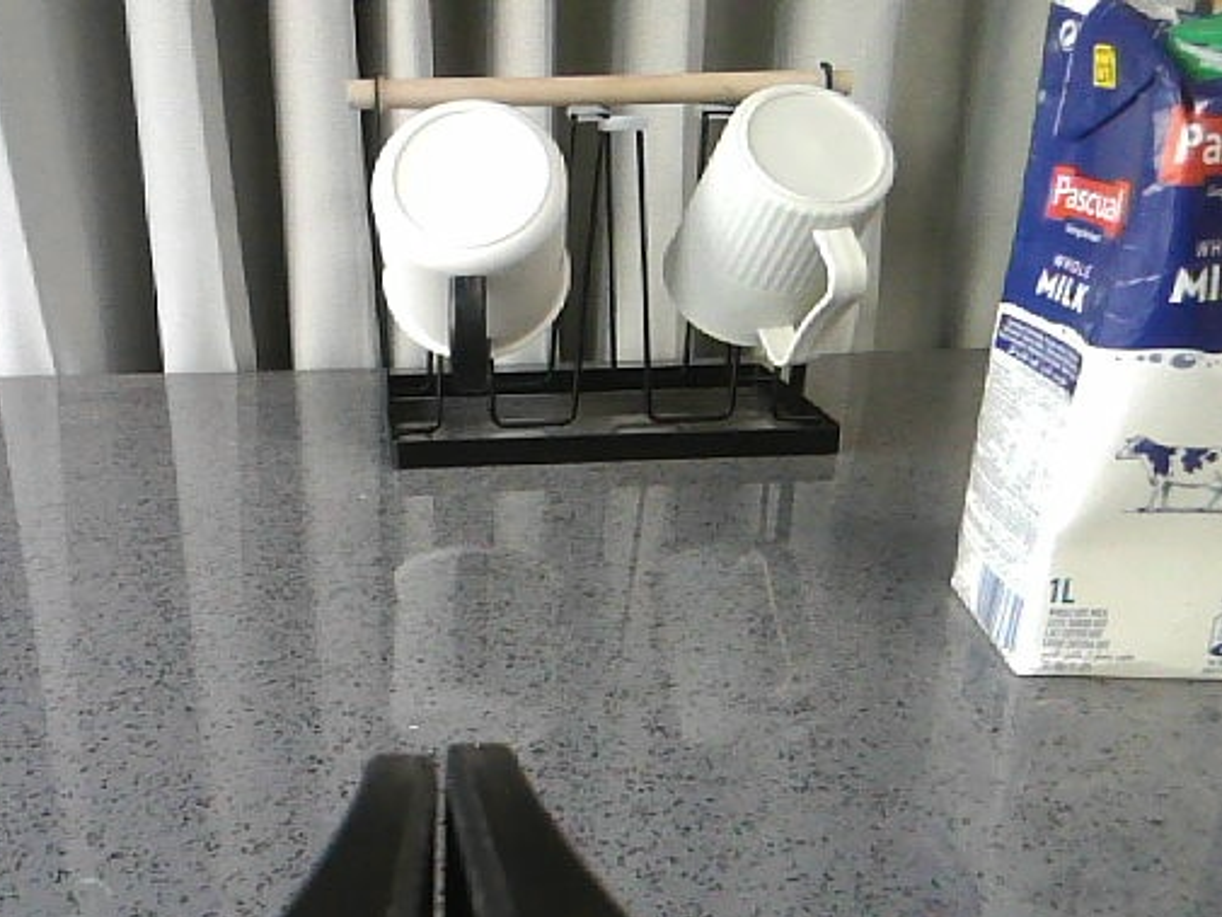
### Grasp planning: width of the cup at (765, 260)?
approx. 8.2 centimeters

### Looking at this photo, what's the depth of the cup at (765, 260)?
approx. 53.3 centimeters

